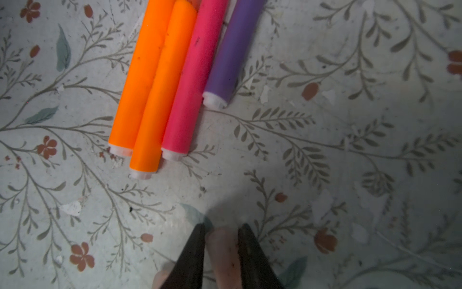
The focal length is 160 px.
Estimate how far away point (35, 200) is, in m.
0.11
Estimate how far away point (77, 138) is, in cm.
11.1
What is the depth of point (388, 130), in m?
0.09
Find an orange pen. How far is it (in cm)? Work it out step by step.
Pixel: (146, 151)
Endpoints: (152, 86), (175, 92)
Apparent size = √((175 - 152)² + (92 - 86)²) = 24 px
Physical size ≈ 1.3 cm
Depth = focal length × physical size / apparent size = 160 × 1.3 / 24 = 8.7 cm
